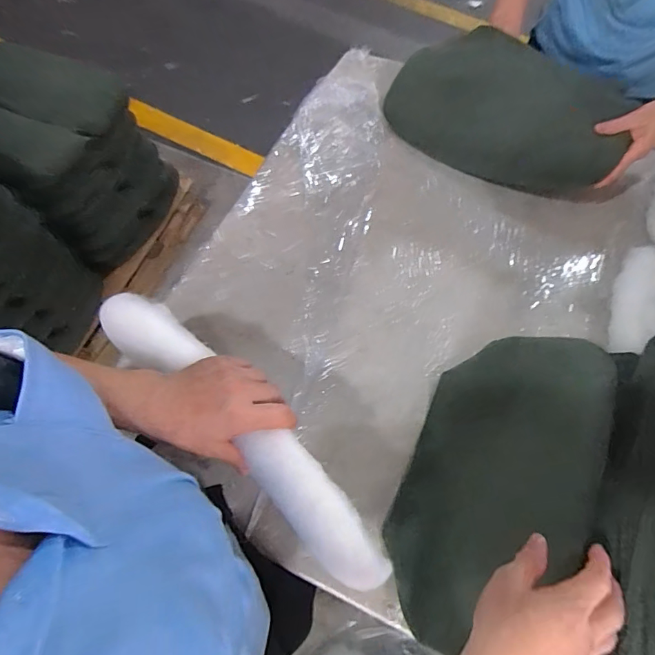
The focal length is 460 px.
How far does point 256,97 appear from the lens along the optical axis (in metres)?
2.062

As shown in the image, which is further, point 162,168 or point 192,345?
point 162,168

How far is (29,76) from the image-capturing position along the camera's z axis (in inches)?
46.82

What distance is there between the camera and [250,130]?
204.6 cm

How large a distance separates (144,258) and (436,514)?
1.321m

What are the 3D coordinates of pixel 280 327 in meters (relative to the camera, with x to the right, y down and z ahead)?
(-0.079, 0.001, 0.757)

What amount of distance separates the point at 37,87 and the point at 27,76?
0.033m

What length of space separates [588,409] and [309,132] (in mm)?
701

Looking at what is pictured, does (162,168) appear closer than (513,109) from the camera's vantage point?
No

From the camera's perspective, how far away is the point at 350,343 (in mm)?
753

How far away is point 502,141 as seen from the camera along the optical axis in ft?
2.768

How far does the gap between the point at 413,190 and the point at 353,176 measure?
0.392 ft

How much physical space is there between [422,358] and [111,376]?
47.4 cm

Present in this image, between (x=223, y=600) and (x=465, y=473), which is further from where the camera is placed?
(x=465, y=473)

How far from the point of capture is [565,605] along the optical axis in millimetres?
392

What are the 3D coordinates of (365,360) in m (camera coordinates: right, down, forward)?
(0.062, 0.055, 0.743)

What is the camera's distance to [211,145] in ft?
6.058

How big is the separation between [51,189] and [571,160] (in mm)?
1203

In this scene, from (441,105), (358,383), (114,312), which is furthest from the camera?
(441,105)

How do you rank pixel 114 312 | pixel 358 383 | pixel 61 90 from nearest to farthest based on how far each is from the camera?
pixel 114 312 < pixel 358 383 < pixel 61 90

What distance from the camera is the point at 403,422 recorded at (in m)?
0.694

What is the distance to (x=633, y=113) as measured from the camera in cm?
77.6

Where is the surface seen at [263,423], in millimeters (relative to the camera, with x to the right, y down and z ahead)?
(-65, 98, 465)
